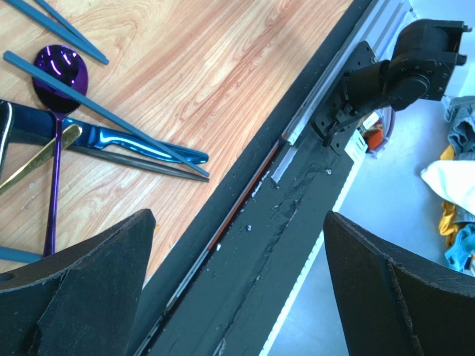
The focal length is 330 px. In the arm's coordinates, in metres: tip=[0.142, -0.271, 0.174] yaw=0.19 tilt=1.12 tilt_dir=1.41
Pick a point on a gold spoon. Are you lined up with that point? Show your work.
Gold spoon: pixel (5, 186)
Spot straight below the gripper: (128, 220)
Error right in the picture ~ -0.091 m
Error up in the picture ~ 0.023 m
Picture right, in the arm's axes = (cos(yaw), sin(yaw)) = (cos(0.19), sin(0.19)) = (0.982, 0.189)
Picture up, in the arm's axes = (-sin(yaw), cos(yaw)) = (-0.189, 0.982)
Move = error right * picture right + error up * picture up = -0.091 * (0.982, 0.189) + 0.023 * (-0.189, 0.982) = (-0.094, 0.005) m
New position = tip + move = (0.142, -0.271) + (-0.094, 0.005) = (0.048, -0.266) m
Length of the move = sqrt((-0.094)**2 + 0.005**2) = 0.094 m
Lined up (within 0.02 m)? 0.094 >= 0.02, so no
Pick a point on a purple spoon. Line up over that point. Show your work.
Purple spoon: pixel (61, 66)
Spot straight below the gripper: (128, 220)
Error right in the picture ~ -0.064 m
Error up in the picture ~ 0.116 m
Picture right, in the arm's axes = (cos(yaw), sin(yaw)) = (cos(0.19), sin(0.19)) = (0.982, 0.189)
Picture up, in the arm's axes = (-sin(yaw), cos(yaw)) = (-0.189, 0.982)
Move = error right * picture right + error up * picture up = -0.064 * (0.982, 0.189) + 0.116 * (-0.189, 0.982) = (-0.085, 0.102) m
New position = tip + move = (0.142, -0.271) + (-0.085, 0.102) = (0.057, -0.169) m
Length of the move = sqrt((-0.085)**2 + 0.102**2) = 0.133 m
Already lined up (within 0.02 m)? 0.133 >= 0.02, so no
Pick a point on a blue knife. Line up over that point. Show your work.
Blue knife: pixel (87, 135)
Spot straight below the gripper: (128, 220)
Error right in the picture ~ -0.040 m
Error up in the picture ~ 0.069 m
Picture right, in the arm's axes = (cos(yaw), sin(yaw)) = (cos(0.19), sin(0.19)) = (0.982, 0.189)
Picture up, in the arm's axes = (-sin(yaw), cos(yaw)) = (-0.189, 0.982)
Move = error right * picture right + error up * picture up = -0.040 * (0.982, 0.189) + 0.069 * (-0.189, 0.982) = (-0.052, 0.060) m
New position = tip + move = (0.142, -0.271) + (-0.052, 0.060) = (0.090, -0.211) m
Length of the move = sqrt((-0.052)**2 + 0.060**2) = 0.079 m
Already lined up (within 0.02 m)? 0.079 >= 0.02, so no
